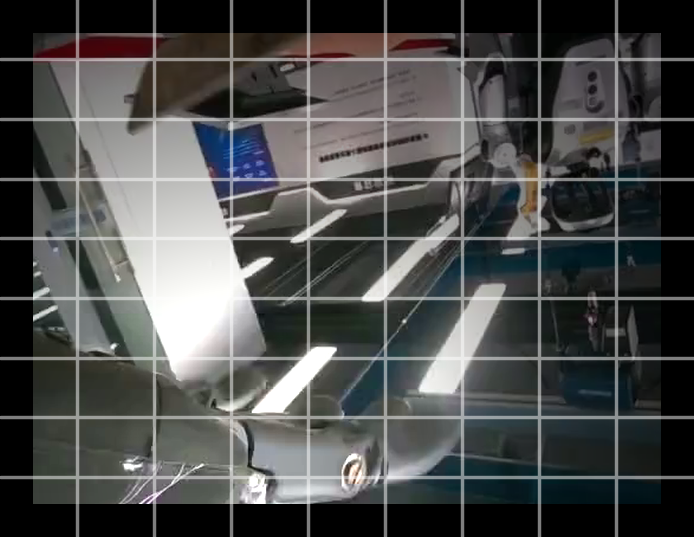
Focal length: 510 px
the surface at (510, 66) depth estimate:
5.7 ft.
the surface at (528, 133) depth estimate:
5.8 ft.
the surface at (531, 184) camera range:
6.1 ft.
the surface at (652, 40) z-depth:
5.7 ft.
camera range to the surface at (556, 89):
5.4 ft.
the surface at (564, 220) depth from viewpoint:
6.2 ft.
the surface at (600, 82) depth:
5.4 ft.
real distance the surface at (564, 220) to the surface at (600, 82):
1.6 ft.
